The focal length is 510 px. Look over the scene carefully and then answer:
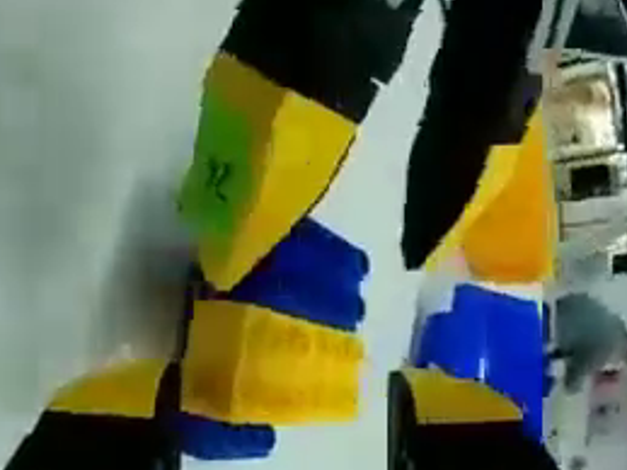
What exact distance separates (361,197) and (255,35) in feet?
0.632

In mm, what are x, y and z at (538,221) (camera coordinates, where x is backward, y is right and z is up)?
(-387, 182, 4)

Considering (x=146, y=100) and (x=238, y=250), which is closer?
(x=238, y=250)

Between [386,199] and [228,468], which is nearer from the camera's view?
[228,468]

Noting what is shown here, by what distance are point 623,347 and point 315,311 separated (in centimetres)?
316.3

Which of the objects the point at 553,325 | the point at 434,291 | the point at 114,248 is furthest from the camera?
the point at 553,325

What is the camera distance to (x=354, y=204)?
26.9 cm

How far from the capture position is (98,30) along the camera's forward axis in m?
0.132

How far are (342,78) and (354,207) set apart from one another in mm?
180

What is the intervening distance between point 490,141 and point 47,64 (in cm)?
11.8

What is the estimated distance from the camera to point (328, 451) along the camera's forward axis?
0.764 feet

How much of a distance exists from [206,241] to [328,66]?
43mm

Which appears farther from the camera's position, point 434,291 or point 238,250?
point 434,291

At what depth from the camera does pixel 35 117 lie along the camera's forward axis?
11.4cm

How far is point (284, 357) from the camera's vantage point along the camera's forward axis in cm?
13.5

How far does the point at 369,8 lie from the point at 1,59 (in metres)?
0.091

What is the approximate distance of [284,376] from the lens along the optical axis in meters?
0.134

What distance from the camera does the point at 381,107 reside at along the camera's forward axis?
1.021 ft

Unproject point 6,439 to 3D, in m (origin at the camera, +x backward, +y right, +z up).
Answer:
(-0.102, -0.072, -0.054)

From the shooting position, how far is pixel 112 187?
0.448ft

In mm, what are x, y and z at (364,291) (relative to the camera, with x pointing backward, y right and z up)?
(-273, 27, -31)

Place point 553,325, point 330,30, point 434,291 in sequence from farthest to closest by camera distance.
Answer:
point 553,325, point 434,291, point 330,30

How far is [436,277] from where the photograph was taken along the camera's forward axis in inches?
15.16
